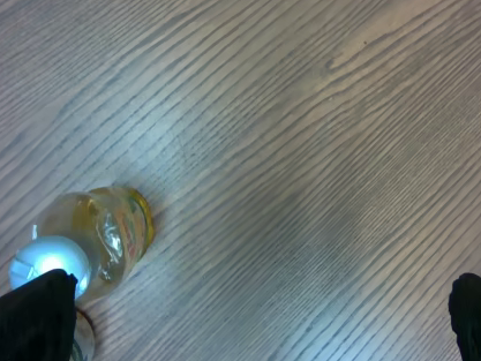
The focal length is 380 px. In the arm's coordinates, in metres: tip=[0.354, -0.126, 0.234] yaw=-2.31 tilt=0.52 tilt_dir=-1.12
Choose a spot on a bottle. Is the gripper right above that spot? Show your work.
Bottle: at (92, 230)
Going straight down, the gripper lands at: (216, 207)
Error right in the picture ≈ -0.069 m
Error up in the picture ≈ 0.000 m
Picture right, in the arm's axes = (cos(yaw), sin(yaw)) = (cos(-2.31), sin(-2.31)) = (-0.674, -0.739)
Picture up, in the arm's axes = (-sin(yaw), cos(yaw)) = (0.739, -0.674)
Move = error right * picture right + error up * picture up = -0.069 * (-0.674, -0.739) + 0.000 * (0.739, -0.674) = (0.047, 0.051) m
New position = tip + move = (0.354, -0.126) + (0.047, 0.051) = (0.401, -0.075) m
Length of the move = sqrt(0.047^2 + 0.051^2) = 0.069 m
Lined up (within 0.02 m)? 0.069 >= 0.02, so no
